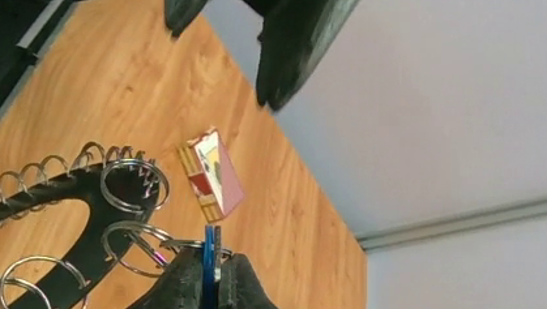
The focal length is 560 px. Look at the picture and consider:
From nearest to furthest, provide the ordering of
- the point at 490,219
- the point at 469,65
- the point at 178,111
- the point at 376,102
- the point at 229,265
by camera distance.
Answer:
the point at 229,265 → the point at 178,111 → the point at 469,65 → the point at 376,102 → the point at 490,219

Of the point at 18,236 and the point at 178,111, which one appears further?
the point at 178,111

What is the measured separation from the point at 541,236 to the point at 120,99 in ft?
2.425

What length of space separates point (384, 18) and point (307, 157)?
0.921ft

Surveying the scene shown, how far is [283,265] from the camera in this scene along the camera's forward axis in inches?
29.35

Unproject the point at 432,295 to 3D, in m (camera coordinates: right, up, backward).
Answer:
(0.270, -0.242, -0.959)

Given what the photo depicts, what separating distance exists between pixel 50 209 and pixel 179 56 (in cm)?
28.8

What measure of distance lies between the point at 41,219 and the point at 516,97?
2.293 feet

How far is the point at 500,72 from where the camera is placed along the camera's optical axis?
82.5 centimetres

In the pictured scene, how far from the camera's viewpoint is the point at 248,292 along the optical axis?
0.356 feet

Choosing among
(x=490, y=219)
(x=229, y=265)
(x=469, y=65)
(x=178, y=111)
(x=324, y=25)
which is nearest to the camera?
(x=229, y=265)

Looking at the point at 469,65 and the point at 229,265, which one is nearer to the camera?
the point at 229,265

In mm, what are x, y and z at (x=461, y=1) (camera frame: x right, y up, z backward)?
(242, 197, -761)

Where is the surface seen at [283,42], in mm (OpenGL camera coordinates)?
(3, 31, -162)

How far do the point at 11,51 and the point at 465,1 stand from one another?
0.574 meters

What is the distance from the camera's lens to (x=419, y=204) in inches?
40.10

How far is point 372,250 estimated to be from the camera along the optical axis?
108.5 centimetres

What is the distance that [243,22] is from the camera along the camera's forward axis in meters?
0.809

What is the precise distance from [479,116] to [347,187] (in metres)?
0.253

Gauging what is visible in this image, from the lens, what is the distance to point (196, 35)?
2.304 feet

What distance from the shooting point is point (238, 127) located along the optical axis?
73.7cm

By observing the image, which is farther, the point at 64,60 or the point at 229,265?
the point at 64,60

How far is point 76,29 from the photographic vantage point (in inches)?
19.89
